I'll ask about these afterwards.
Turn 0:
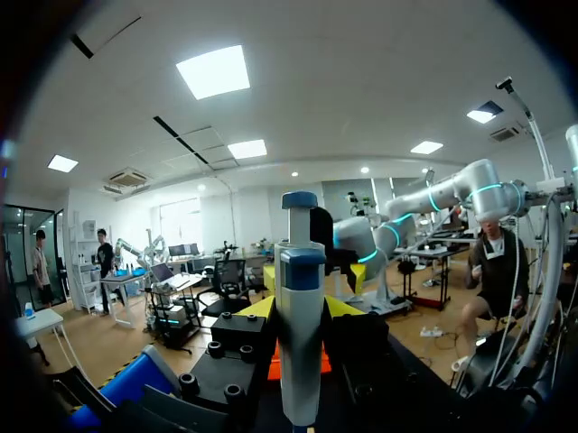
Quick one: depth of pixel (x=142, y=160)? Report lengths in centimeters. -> 227
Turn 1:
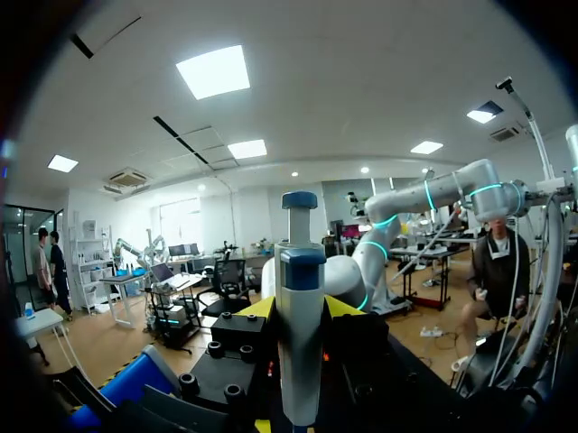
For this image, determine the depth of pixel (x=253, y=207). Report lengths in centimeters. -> 519
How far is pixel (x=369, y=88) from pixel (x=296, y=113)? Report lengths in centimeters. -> 98
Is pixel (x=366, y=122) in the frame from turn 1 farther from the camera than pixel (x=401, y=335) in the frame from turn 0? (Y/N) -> Y.
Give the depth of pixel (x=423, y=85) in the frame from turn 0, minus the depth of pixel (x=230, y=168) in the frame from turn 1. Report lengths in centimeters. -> -225
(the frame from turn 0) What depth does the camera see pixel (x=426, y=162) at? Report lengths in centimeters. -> 414
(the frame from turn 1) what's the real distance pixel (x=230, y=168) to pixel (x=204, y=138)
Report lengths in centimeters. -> 133
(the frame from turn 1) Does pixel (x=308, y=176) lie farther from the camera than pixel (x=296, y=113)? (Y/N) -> Y.
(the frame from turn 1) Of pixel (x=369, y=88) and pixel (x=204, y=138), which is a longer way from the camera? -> pixel (x=204, y=138)
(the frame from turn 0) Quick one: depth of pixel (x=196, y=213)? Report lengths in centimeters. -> 505
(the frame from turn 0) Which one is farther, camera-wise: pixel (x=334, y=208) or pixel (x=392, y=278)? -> pixel (x=334, y=208)
